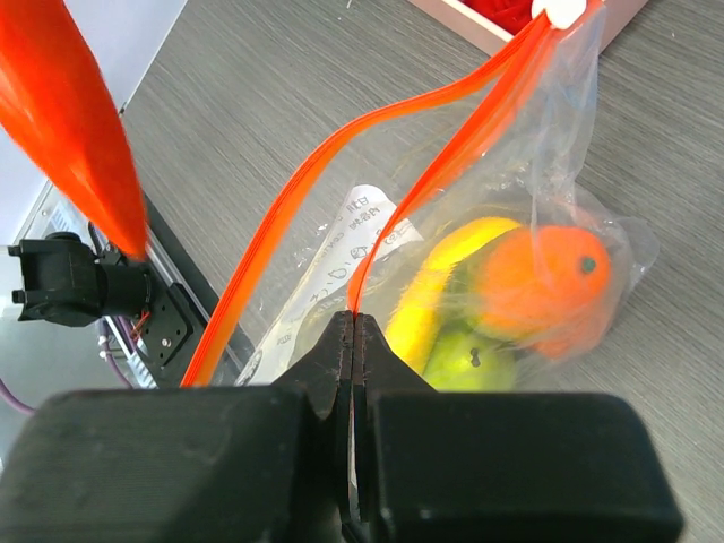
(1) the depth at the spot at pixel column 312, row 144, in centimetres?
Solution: ~45.5 centimetres
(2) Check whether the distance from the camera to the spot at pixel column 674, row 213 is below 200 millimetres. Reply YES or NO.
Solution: NO
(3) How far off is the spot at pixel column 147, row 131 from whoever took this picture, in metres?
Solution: ~0.594 metres
